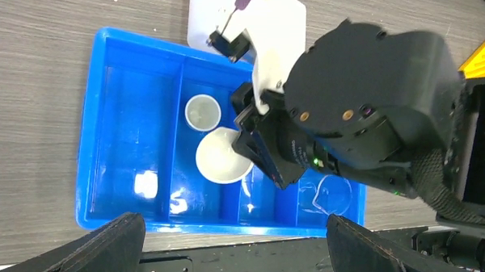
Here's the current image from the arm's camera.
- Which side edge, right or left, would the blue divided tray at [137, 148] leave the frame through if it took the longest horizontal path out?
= right
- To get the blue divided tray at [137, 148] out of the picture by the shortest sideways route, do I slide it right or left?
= left
